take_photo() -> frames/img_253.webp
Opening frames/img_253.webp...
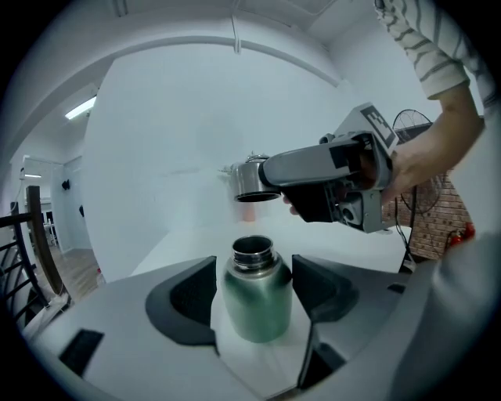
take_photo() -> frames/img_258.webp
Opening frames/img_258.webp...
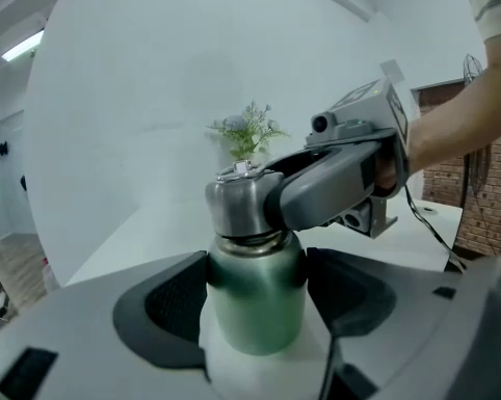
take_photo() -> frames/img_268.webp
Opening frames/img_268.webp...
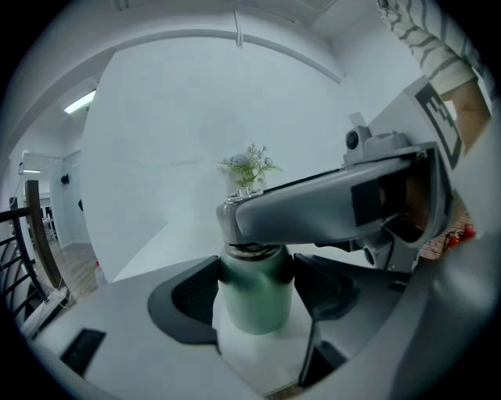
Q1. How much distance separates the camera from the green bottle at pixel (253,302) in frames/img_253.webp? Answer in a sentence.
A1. Measured from the camera, the green bottle at pixel (253,302) in frames/img_253.webp is 6.9 centimeters away.

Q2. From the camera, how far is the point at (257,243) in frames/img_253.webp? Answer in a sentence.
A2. Looking through the camera, the point at (257,243) in frames/img_253.webp is about 8.8 centimeters away.

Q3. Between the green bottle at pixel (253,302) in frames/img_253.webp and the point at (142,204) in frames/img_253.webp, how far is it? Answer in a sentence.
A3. The segment joining the point at (142,204) in frames/img_253.webp and the green bottle at pixel (253,302) in frames/img_253.webp has a length of 66.1 centimeters.

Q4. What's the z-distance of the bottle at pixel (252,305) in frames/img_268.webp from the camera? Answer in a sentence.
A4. The picture puts the bottle at pixel (252,305) in frames/img_268.webp at a depth of 9.3 centimeters.

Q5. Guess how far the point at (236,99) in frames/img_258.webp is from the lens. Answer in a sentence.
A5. The distance from the camera to the point at (236,99) in frames/img_258.webp is 52.1 centimeters.

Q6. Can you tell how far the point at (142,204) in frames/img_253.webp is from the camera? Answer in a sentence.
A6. The range from the camera to the point at (142,204) in frames/img_253.webp is 45.6 centimeters.

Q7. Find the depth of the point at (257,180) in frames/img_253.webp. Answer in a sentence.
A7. The camera is separated from the point at (257,180) in frames/img_253.webp by 9.8 centimeters.

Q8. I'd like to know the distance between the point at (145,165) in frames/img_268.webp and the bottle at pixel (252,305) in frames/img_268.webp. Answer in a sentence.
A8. distance from the point at (145,165) in frames/img_268.webp to the bottle at pixel (252,305) in frames/img_268.webp is roughly 67.0 centimeters

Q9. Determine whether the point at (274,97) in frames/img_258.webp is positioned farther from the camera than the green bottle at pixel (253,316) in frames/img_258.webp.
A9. yep

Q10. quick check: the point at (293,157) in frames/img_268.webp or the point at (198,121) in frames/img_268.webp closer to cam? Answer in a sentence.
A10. Between the point at (198,121) in frames/img_268.webp and the point at (293,157) in frames/img_268.webp, the nearer to the camera turns out to be the point at (198,121) in frames/img_268.webp.

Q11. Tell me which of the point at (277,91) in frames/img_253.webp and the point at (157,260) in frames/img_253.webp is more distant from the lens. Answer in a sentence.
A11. Between the point at (277,91) in frames/img_253.webp and the point at (157,260) in frames/img_253.webp, the one lying at greater depth is the point at (277,91) in frames/img_253.webp.

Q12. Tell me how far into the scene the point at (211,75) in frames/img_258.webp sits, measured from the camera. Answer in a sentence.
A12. The point at (211,75) in frames/img_258.webp lies at roughly 46.8 centimeters from the camera.

